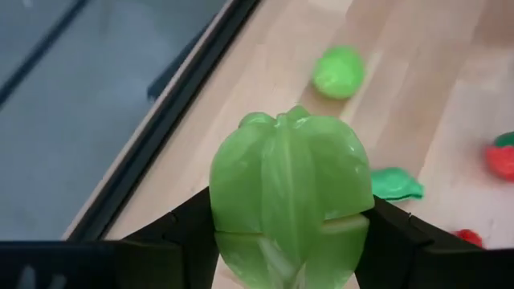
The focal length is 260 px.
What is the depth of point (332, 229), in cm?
7.5
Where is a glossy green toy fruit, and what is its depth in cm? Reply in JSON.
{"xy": [291, 195], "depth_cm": 6.7}
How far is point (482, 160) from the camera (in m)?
0.257
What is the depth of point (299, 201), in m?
0.067
